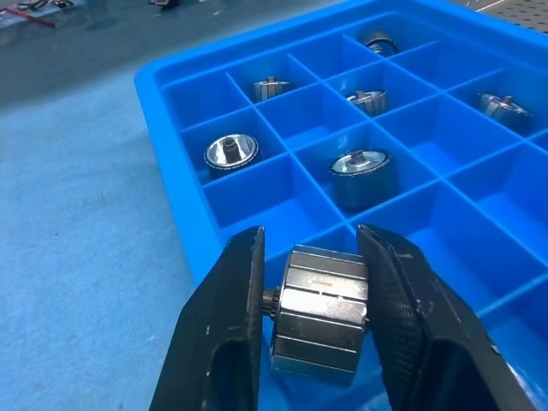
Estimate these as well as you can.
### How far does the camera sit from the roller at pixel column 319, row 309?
Its depth is about 3.2 inches.

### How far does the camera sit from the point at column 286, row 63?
Its depth is about 10.2 inches.

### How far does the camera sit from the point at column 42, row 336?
Its depth is about 7.0 inches.

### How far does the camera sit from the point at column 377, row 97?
Its depth is about 9.0 inches.

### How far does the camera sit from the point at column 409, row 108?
Its depth is about 7.8 inches.

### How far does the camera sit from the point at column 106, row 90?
Its depth is about 14.5 inches.

